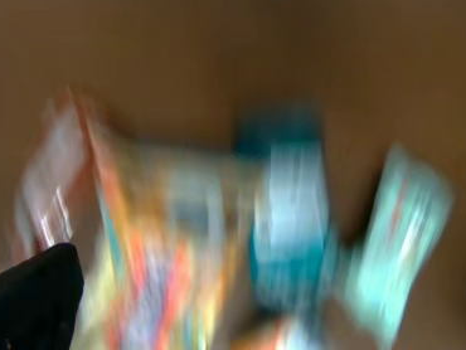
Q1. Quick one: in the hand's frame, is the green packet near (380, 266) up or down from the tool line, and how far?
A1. down: 189mm

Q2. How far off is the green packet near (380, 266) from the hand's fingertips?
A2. about 282mm

